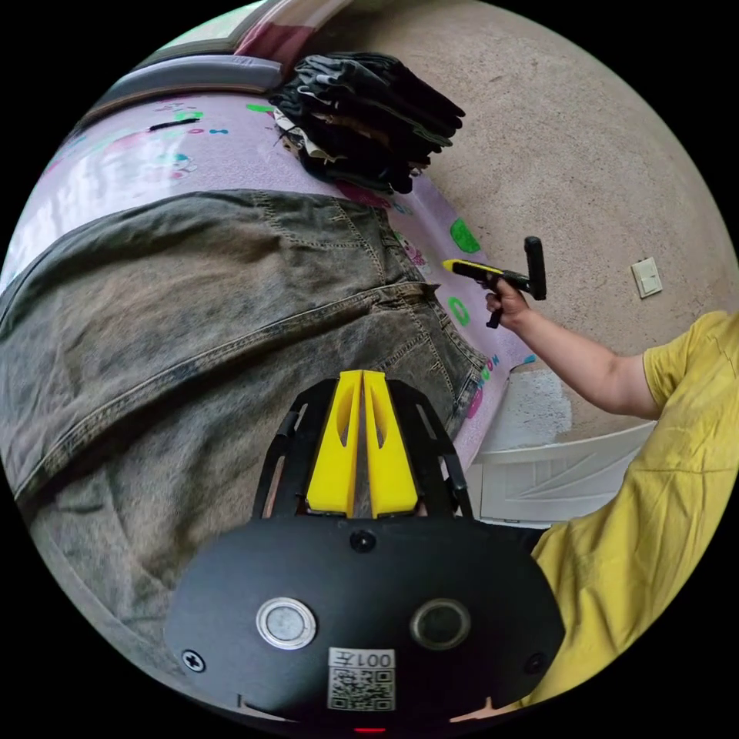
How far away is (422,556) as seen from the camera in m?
0.04

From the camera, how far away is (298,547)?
0.141 feet

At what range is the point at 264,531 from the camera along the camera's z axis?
0.04m

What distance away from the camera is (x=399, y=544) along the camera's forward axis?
4.5 centimetres

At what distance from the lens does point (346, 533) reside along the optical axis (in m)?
0.05

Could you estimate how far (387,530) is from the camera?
4.8 cm
